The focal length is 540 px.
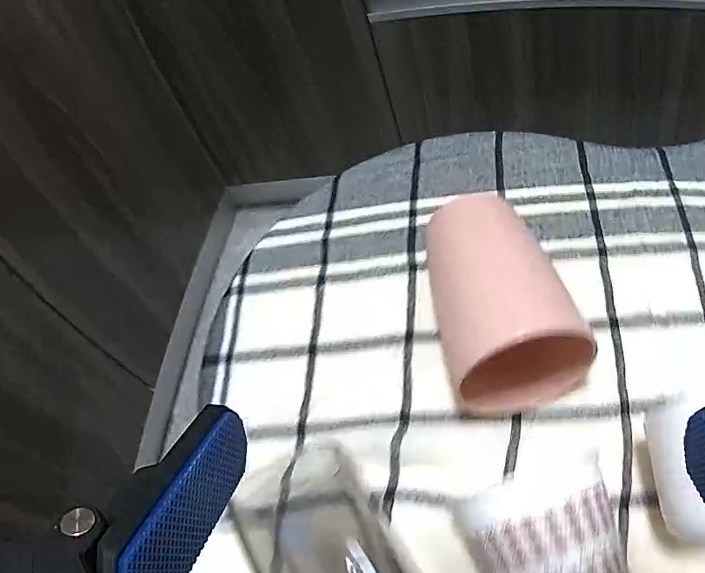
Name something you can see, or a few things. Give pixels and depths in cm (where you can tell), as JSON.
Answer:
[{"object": "pink cup", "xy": [502, 311], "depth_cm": 23.4}, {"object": "plain white cup", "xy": [671, 476], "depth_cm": 18.9}, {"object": "square clear glass", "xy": [323, 555]}]

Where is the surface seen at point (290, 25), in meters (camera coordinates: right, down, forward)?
(-0.107, -0.384, 0.733)

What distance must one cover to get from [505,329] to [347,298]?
0.457 ft

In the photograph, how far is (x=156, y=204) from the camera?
85.8 cm

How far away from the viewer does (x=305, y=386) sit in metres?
0.319

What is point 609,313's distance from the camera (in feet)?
0.939

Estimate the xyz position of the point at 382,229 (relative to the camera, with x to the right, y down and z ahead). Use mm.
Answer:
(20, -40, 371)

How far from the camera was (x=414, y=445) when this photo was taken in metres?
0.280

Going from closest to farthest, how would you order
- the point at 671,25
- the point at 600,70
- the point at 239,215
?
the point at 671,25 < the point at 600,70 < the point at 239,215

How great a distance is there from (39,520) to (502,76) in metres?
0.912

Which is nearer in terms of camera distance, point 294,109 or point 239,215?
point 294,109

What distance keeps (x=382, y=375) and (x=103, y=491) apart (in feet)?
2.010

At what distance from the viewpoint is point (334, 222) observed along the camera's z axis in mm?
389

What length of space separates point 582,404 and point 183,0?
77.9 centimetres

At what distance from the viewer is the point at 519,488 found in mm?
189

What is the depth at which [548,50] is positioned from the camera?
0.682 metres

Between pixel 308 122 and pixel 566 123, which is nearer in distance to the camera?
pixel 566 123

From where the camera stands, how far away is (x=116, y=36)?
71.9 centimetres
